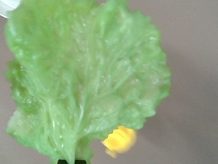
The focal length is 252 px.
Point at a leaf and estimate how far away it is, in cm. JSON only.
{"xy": [87, 73], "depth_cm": 15.8}
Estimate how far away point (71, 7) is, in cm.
17.5
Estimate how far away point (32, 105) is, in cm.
15.5
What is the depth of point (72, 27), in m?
0.166
